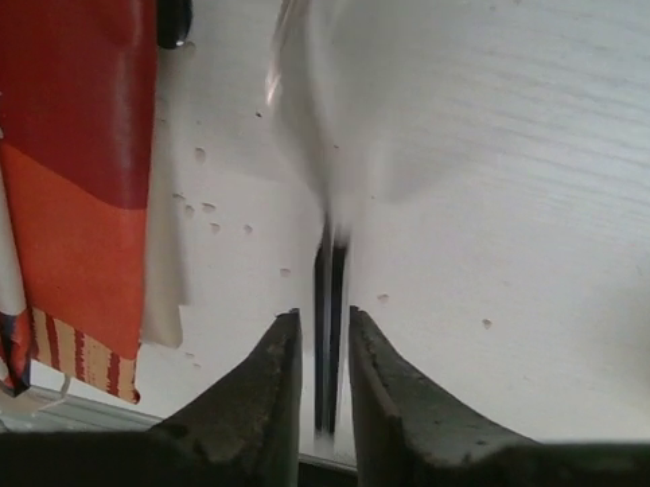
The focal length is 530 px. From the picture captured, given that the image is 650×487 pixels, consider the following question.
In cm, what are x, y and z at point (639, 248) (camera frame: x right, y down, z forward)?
(8.8, 0.1, 15.3)

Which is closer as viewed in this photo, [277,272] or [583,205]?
[583,205]

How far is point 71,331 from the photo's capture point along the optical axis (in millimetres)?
207

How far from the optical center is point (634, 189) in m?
0.138

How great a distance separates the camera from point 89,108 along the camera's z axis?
11.7 cm

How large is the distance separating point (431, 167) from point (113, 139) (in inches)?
3.22

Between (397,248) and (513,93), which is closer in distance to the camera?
(513,93)

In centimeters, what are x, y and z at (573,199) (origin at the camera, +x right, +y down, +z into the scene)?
(6.6, -1.2, 14.4)

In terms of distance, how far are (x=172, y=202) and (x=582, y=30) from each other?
0.406 feet

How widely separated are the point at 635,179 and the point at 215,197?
11.7cm

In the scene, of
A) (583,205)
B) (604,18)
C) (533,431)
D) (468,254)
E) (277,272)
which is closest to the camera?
(604,18)

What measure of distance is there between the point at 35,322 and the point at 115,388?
4.5 centimetres

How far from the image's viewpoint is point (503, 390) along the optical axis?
0.751 feet

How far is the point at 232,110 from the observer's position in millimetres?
140

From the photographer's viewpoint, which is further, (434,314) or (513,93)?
(434,314)

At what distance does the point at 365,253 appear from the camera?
17.6 cm

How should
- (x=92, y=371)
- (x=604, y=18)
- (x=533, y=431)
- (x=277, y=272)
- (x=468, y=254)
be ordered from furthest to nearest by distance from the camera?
(x=533, y=431) > (x=92, y=371) > (x=277, y=272) > (x=468, y=254) > (x=604, y=18)

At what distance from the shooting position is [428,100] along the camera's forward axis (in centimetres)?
12.8

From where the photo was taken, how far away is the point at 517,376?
0.218 m

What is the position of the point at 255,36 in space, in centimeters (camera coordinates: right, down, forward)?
(-1.6, -4.8, 12.2)

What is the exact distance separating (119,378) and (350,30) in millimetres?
175

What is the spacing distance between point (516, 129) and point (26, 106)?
0.119 meters

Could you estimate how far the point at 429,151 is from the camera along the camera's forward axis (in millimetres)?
140
